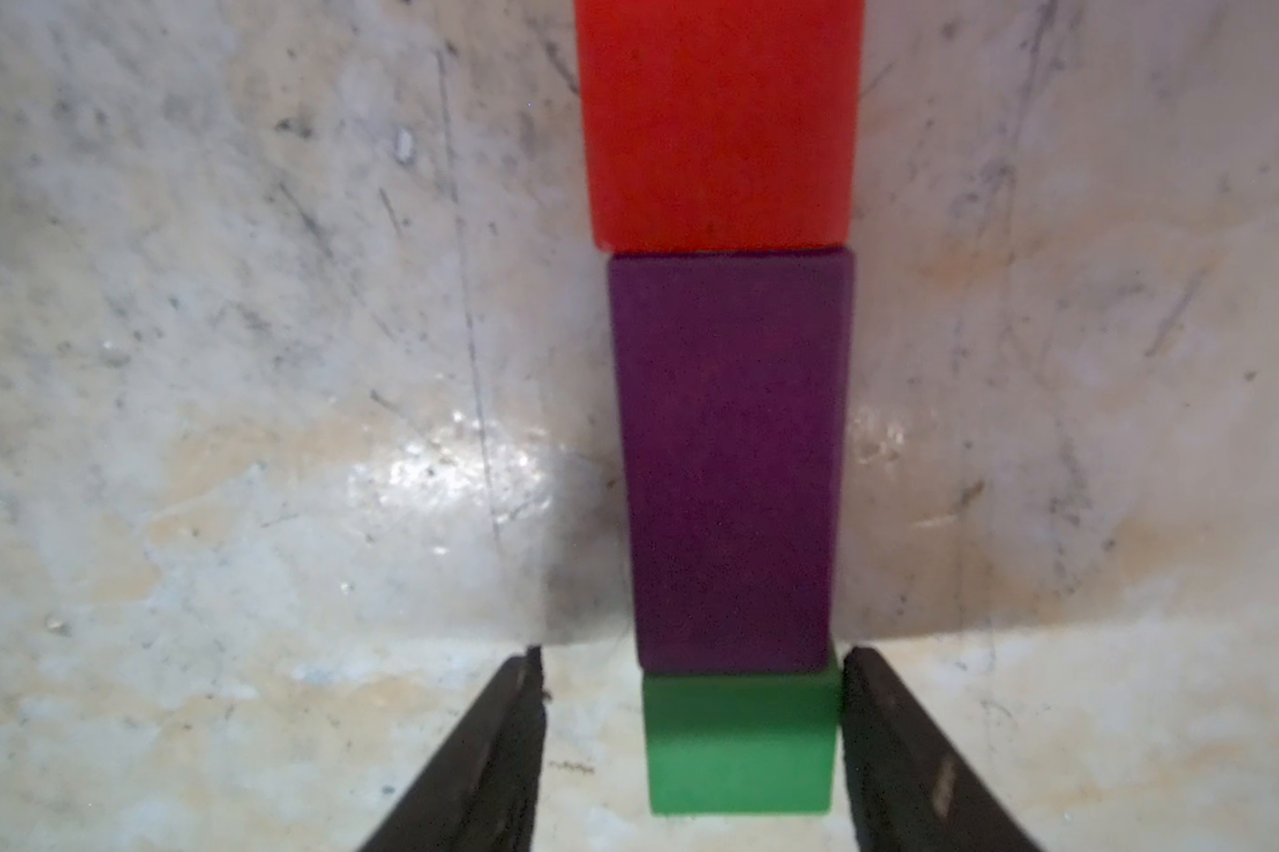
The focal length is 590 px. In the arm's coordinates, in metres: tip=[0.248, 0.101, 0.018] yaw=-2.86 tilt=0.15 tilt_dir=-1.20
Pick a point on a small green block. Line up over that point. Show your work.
Small green block: at (738, 743)
Spot straight below the gripper: (685, 704)
Gap right in the image ~ 0.008 m
Gap up in the image ~ -0.004 m
Image right, in the arm's axes = (cos(yaw), sin(yaw)) = (cos(-2.86), sin(-2.86)) = (-0.961, -0.278)
Image up, in the arm's axes = (-sin(yaw), cos(yaw)) = (0.278, -0.961)
Move = gap right * image right + gap up * image up = 0.008 * (-0.961, -0.278) + (-0.004) * (0.278, -0.961) = (-0.009, 0.002) m
New position = tip + move = (0.248, 0.101) + (-0.009, 0.002) = (0.239, 0.103) m
Distance to move = sqrt((-0.009)**2 + 0.002**2) = 0.009 m
Lined up before the move (within 0.02 m)? 0.009 < 0.02, so yes
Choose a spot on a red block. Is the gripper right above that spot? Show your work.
Red block: at (718, 47)
Spot straight below the gripper: (685, 704)
Gap right in the image ~ 0.002 m
Gap up in the image ~ 0.088 m
Image right, in the arm's axes = (cos(yaw), sin(yaw)) = (cos(-2.86), sin(-2.86)) = (-0.961, -0.278)
Image up, in the arm's axes = (-sin(yaw), cos(yaw)) = (0.278, -0.961)
Move = gap right * image right + gap up * image up = 0.002 * (-0.961, -0.278) + 0.088 * (0.278, -0.961) = (0.023, -0.085) m
New position = tip + move = (0.248, 0.101) + (0.023, -0.085) = (0.271, 0.016) m
Distance to move = sqrt(0.023**2 + (-0.085)**2) = 0.088 m
Lined up (within 0.02 m)? 0.088 >= 0.02, so no
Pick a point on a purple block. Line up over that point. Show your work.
Purple block: at (732, 456)
Spot straight below the gripper: (685, 704)
Gap right in the image ~ 0.006 m
Gap up in the image ~ 0.043 m
Image right, in the arm's axes = (cos(yaw), sin(yaw)) = (cos(-2.86), sin(-2.86)) = (-0.961, -0.278)
Image up, in the arm's axes = (-sin(yaw), cos(yaw)) = (0.278, -0.961)
Move = gap right * image right + gap up * image up = 0.006 * (-0.961, -0.278) + 0.043 * (0.278, -0.961) = (0.006, -0.043) m
New position = tip + move = (0.248, 0.101) + (0.006, -0.043) = (0.254, 0.058) m
Distance to move = sqrt(0.006**2 + (-0.043)**2) = 0.043 m
Lined up before the move (within 0.02 m)? 0.043 >= 0.02, so no
